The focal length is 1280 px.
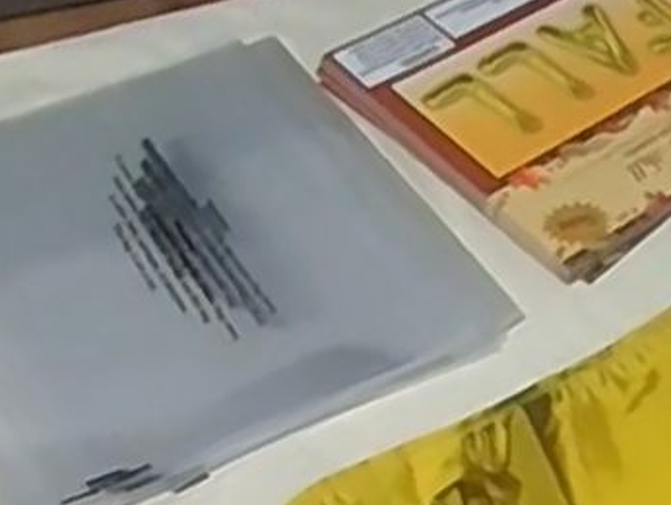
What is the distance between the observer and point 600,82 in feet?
2.08

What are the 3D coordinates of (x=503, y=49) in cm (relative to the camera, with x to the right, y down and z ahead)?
(8.3, -10.1, 64.6)

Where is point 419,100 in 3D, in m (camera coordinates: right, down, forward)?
(0.040, -0.073, 0.616)

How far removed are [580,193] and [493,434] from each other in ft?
0.44

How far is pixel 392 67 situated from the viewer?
0.63m

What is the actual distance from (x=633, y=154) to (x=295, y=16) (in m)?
0.18

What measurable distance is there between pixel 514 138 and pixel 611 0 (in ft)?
0.42

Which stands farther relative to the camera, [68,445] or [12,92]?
[12,92]

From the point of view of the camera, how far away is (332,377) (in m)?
0.50

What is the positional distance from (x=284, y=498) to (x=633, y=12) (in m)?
0.34

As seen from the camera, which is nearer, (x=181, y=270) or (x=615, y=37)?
(x=181, y=270)

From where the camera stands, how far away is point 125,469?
466 millimetres

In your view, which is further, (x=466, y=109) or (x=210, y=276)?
(x=466, y=109)

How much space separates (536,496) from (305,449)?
0.289 ft

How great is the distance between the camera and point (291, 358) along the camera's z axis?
509mm

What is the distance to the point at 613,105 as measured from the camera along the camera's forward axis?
0.62 m

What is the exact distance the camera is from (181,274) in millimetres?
536

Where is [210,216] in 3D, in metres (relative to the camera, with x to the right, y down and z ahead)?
(-0.054, -0.016, 0.553)

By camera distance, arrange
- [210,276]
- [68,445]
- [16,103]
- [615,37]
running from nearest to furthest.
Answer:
[68,445], [210,276], [16,103], [615,37]

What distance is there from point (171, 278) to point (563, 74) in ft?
0.76

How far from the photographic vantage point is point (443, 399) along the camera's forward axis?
0.51 m

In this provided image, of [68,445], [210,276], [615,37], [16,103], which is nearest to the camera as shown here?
[68,445]

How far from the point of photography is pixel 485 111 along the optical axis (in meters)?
0.62
